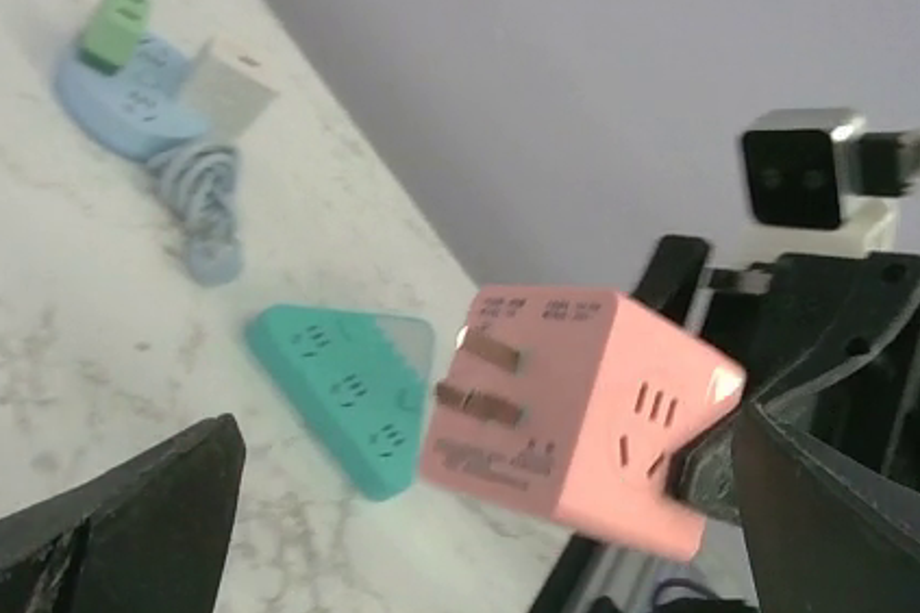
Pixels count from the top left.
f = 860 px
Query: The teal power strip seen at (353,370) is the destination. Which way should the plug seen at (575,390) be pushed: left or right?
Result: left
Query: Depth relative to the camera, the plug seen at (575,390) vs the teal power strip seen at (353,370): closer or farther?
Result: closer
